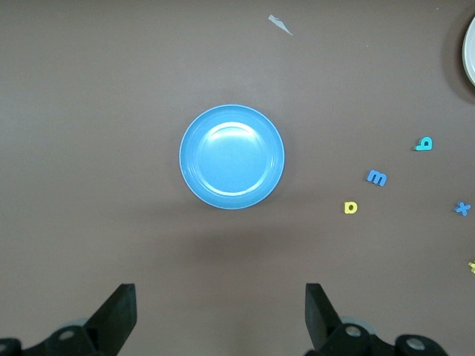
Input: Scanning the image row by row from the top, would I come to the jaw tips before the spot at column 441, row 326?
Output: yes
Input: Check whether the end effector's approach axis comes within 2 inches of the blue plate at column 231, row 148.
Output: no
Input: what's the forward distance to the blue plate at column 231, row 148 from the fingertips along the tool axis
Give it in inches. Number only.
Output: 15.8
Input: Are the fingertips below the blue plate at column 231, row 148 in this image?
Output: yes
